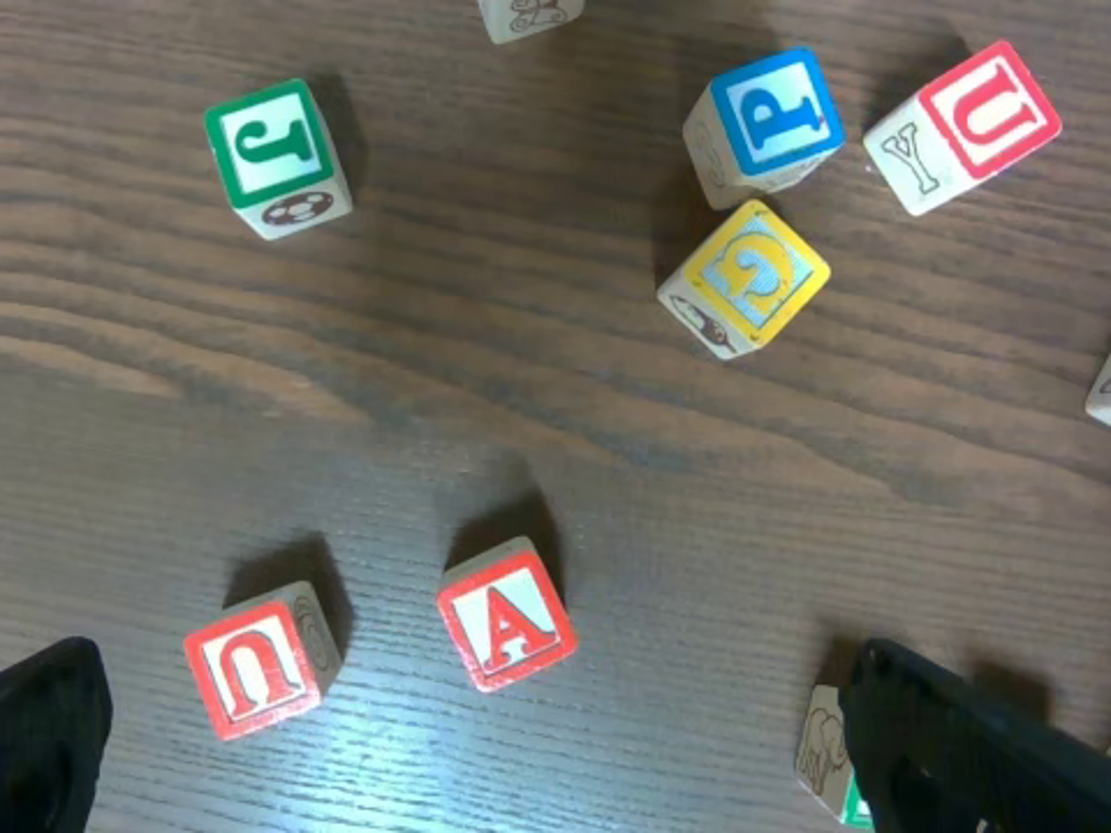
What's the depth of the wooden cube at (265,655) in this frame?
[a] 0.20 m
[b] 0.12 m
Answer:
[a] 0.20 m
I'd like to know the width of the wooden cube at (265,655).
[a] 0.04 m
[b] 0.02 m
Answer:
[a] 0.04 m
Estimate depth: the block at (980,116).
[a] 0.31 m
[b] 0.13 m
[c] 0.20 m
Answer:
[c] 0.20 m
